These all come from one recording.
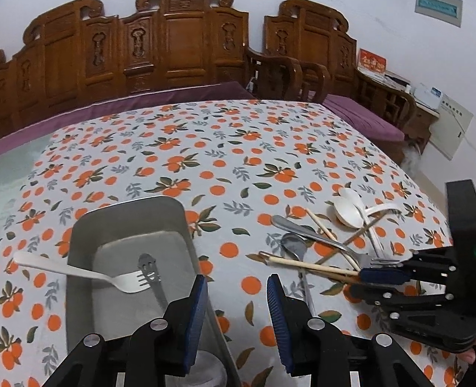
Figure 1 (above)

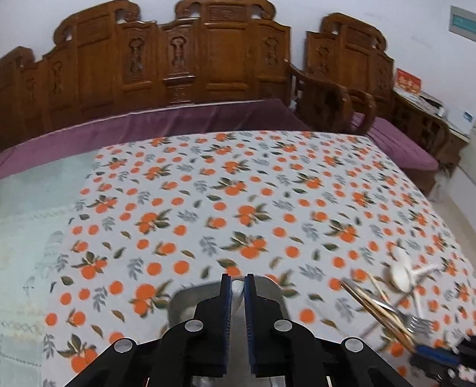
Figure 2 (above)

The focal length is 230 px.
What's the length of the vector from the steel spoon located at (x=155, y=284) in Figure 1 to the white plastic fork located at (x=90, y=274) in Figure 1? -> approx. 6.9 cm
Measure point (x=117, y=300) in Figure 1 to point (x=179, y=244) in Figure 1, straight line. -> approx. 9.3 cm
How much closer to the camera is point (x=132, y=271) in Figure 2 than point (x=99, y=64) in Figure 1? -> 62.6 cm
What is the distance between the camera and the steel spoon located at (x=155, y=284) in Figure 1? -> approx. 20.7 cm
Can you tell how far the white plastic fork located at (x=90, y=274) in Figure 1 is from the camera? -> approx. 16.5 cm
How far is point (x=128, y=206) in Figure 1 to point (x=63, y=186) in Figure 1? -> approx. 21.2 cm
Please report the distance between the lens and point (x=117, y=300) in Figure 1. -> approx. 18.6 cm
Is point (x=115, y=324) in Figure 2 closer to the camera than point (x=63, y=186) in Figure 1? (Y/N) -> Y
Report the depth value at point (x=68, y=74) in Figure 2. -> approx. 87.3 cm
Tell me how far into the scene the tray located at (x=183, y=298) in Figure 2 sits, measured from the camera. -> approx. 22.2 cm
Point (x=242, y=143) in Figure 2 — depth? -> approx. 56.6 cm
